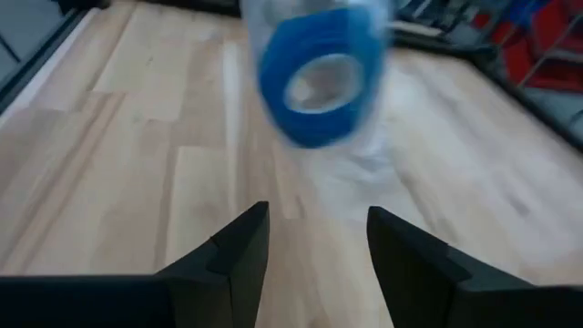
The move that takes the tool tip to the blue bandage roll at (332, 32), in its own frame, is 5 mm right, 64 mm up and 33 mm forward.
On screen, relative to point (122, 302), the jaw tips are higher.
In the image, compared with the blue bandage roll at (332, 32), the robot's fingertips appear lower.
